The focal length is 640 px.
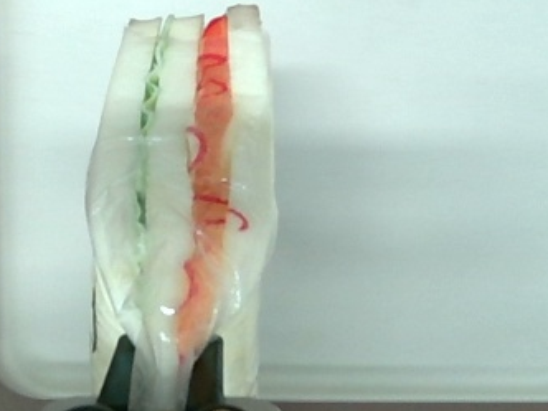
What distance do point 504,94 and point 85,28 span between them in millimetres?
243

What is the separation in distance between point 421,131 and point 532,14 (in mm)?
91

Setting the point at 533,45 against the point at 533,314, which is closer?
the point at 533,45

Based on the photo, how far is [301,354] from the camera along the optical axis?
16.11 inches

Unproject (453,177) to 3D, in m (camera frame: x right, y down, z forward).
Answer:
(0.106, -0.017, 0.392)

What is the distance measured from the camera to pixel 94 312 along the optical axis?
163 mm

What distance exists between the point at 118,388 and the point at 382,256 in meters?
0.285

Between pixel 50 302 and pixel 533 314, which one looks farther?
pixel 533 314

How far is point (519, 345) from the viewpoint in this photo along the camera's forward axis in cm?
43.2

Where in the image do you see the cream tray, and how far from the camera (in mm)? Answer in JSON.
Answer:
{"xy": [466, 190], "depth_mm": 396}

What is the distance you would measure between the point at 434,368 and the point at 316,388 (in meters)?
0.078

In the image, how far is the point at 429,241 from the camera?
40.2 cm

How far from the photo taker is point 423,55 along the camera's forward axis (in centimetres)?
36.9

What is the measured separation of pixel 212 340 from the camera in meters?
0.148

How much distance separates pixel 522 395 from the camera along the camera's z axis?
1.453 feet

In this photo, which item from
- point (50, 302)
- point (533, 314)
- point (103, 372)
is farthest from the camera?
point (533, 314)

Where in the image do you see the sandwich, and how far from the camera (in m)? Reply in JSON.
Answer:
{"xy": [182, 190], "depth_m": 0.155}

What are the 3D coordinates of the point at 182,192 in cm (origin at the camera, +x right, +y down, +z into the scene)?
(-2.2, -0.3, 15.5)

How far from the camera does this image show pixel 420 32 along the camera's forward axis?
364 mm
